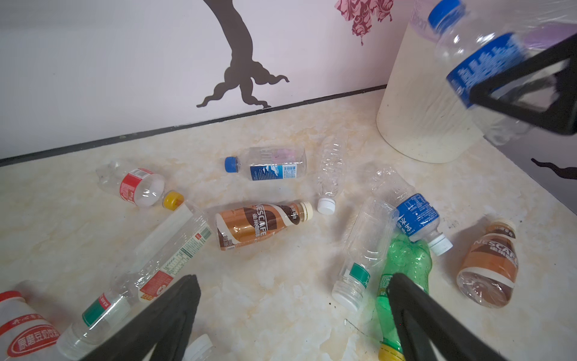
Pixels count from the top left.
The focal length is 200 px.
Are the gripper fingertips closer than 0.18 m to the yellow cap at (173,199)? no
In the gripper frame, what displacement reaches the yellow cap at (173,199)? 0.202 m left; 0.106 m down; 0.227 m forward
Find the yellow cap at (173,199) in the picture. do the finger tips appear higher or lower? lower
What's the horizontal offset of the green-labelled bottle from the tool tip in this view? 0.175 m right
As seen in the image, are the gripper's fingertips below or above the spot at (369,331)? above
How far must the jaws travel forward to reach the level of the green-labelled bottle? ~0.147 m
